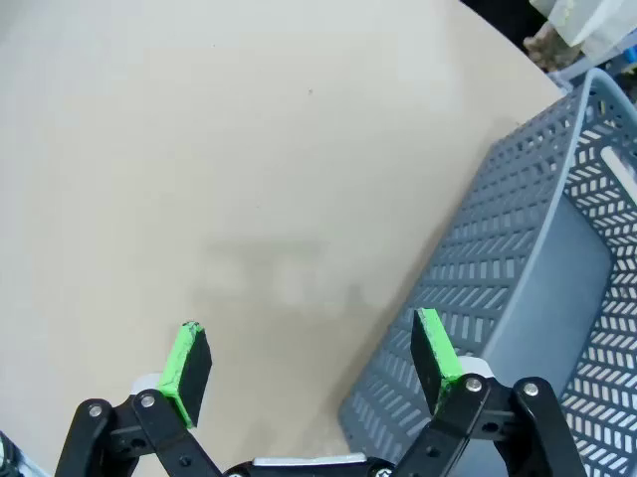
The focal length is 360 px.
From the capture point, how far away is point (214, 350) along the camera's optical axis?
0.236 metres

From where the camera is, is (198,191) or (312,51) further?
(312,51)

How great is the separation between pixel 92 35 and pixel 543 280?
0.455 meters

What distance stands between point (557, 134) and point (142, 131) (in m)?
0.277

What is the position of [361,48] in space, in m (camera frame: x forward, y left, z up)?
(0.271, -0.036, 0.167)

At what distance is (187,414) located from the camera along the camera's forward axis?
3.90 inches

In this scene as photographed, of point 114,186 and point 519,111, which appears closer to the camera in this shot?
point 114,186

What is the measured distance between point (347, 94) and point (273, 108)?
2.35 inches

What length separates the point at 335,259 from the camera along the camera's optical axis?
10.03 inches

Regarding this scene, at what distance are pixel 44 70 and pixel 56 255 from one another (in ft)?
0.542

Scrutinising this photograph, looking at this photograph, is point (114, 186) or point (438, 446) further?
point (114, 186)

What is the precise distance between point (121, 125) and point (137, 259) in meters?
0.102

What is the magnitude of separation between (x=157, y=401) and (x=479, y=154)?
0.294 m

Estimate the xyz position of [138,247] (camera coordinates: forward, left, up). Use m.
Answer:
(0.231, 0.125, 0.000)

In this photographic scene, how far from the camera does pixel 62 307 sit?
21.7 centimetres

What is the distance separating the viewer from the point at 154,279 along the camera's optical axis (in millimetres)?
232

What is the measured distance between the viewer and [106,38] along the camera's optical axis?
232mm

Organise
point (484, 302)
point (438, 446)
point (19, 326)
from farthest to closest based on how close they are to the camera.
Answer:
point (19, 326) > point (484, 302) > point (438, 446)

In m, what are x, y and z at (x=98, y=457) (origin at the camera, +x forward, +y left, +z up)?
(0.070, 0.057, -0.054)

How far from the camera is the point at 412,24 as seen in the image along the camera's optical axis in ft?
0.928

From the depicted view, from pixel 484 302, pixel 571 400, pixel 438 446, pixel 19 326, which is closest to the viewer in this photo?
pixel 438 446

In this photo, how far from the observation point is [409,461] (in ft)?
0.222

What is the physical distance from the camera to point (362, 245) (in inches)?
10.19
